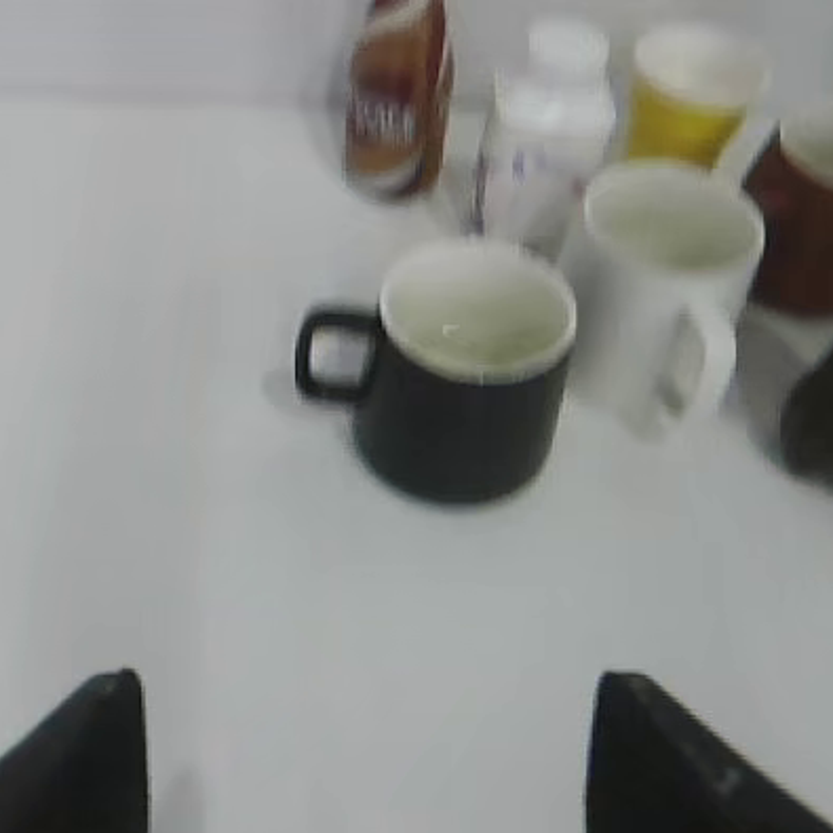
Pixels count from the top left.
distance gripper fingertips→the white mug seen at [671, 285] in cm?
approx 35.9 centimeters
